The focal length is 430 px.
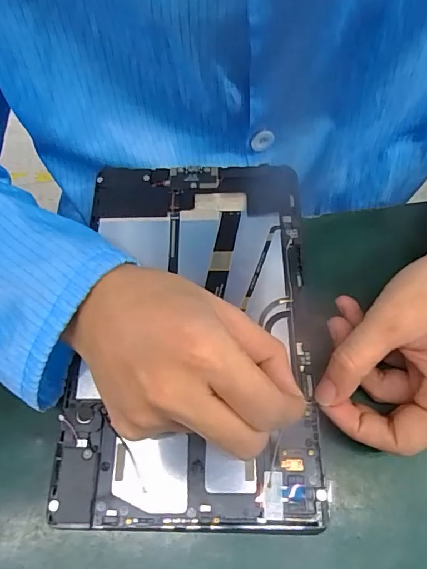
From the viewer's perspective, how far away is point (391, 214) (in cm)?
32.6

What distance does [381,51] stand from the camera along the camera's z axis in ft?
0.998

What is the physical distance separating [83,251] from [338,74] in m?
0.230

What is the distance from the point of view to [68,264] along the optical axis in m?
0.233

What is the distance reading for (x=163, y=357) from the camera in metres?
0.192

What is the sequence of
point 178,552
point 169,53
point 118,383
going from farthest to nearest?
1. point 169,53
2. point 178,552
3. point 118,383

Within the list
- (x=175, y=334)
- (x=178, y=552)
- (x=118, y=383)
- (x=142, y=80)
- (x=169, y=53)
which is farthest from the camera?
(x=142, y=80)

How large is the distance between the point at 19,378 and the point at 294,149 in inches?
11.08

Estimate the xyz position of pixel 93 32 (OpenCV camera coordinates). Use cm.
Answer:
(-8.0, -16.7, 28.1)

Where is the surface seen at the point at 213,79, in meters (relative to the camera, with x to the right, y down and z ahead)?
(0.000, -0.146, 0.302)

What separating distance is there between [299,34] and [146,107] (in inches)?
4.87

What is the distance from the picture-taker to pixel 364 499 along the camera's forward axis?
252 mm

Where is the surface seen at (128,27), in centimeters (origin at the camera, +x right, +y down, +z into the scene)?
(-5.5, -16.5, 27.4)

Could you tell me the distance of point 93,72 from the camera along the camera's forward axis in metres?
0.299

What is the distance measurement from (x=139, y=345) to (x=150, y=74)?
0.685 feet

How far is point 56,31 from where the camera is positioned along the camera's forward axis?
0.896 ft

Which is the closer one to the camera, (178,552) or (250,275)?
(178,552)

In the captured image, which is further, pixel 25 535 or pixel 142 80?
pixel 142 80

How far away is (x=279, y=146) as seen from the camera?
368mm

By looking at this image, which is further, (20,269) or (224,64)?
(224,64)

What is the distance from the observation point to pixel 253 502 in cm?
23.1

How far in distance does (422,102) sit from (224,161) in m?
0.157

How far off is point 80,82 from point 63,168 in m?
0.079
